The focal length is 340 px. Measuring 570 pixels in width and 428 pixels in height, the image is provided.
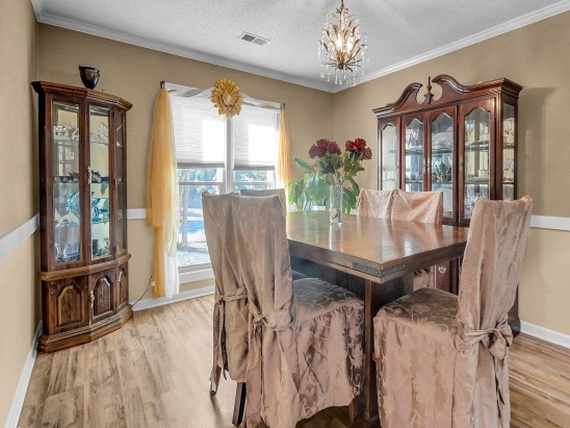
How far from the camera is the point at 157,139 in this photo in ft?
12.0

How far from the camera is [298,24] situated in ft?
9.70

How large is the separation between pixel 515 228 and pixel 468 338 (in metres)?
0.46

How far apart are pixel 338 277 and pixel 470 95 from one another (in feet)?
6.40

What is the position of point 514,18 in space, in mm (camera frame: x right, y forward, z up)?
(1949, 2519, 1666)

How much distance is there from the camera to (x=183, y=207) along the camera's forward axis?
4.16m

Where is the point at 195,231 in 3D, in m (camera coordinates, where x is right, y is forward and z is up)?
(-1.00, 4.28, -0.19)

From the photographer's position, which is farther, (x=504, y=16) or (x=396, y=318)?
(x=504, y=16)

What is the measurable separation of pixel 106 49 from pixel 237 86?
1.22m

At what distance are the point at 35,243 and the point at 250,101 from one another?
2.43 metres

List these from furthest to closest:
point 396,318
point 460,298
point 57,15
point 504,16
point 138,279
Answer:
point 138,279 > point 57,15 > point 504,16 > point 396,318 > point 460,298

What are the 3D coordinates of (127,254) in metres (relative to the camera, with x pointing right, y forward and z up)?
(-1.41, 3.50, -0.36)

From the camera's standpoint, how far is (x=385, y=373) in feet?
5.04

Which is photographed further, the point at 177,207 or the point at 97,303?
the point at 177,207

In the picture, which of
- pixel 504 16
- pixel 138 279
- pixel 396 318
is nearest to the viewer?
pixel 396 318

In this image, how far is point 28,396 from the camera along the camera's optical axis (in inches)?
92.8

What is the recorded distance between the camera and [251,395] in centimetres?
168

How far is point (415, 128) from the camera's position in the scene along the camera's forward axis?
324 cm

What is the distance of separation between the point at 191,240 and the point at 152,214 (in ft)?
2.22

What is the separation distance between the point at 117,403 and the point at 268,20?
9.68ft

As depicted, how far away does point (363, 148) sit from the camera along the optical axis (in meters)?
2.09

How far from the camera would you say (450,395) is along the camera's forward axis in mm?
1278

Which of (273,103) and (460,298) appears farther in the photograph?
(273,103)
